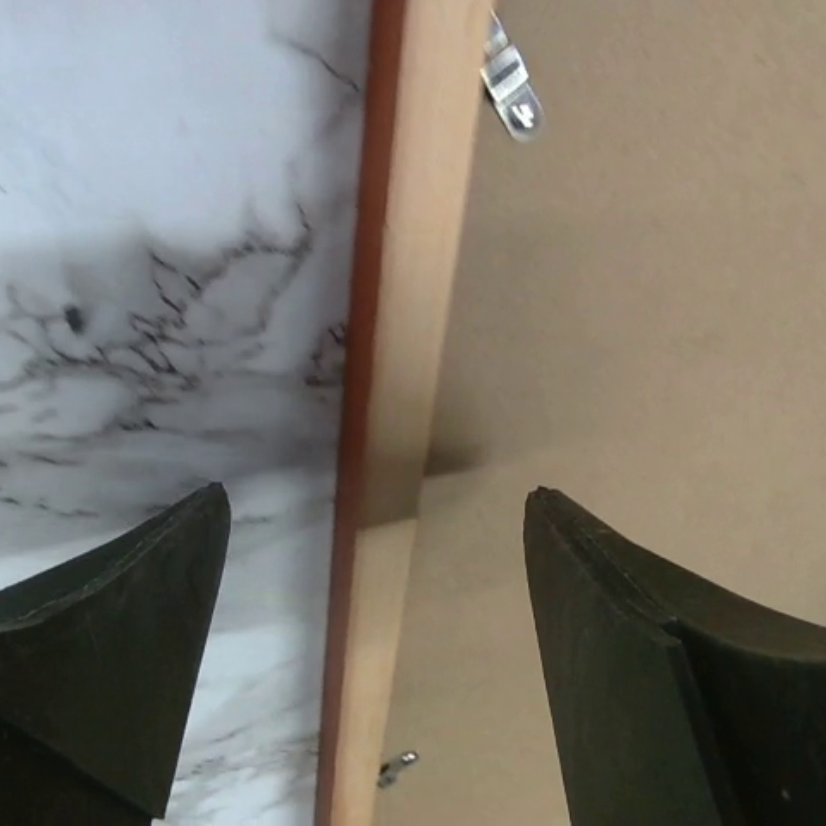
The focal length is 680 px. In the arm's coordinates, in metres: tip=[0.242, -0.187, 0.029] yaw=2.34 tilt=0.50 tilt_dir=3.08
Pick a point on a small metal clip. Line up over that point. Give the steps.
Small metal clip: at (398, 761)
Going straight down, the gripper lands at: (380, 506)
Error right in the picture ≈ 0.008 m
Error up in the picture ≈ -0.125 m
Picture right, in the arm's axes = (cos(yaw), sin(yaw)) = (cos(2.34), sin(2.34)) = (-0.696, 0.718)
Picture up, in the arm's axes = (-sin(yaw), cos(yaw)) = (-0.718, -0.696)
Move = error right * picture right + error up * picture up = 0.008 * (-0.696, 0.718) + (-0.125) * (-0.718, -0.696) = (0.084, 0.093) m
Target = tip + move = (0.242, -0.187) + (0.084, 0.093) = (0.326, -0.094) m
Length of the move = sqrt(0.084^2 + 0.093^2) = 0.125 m
Already lined up (within 0.02 m)? 0.125 >= 0.02, so no
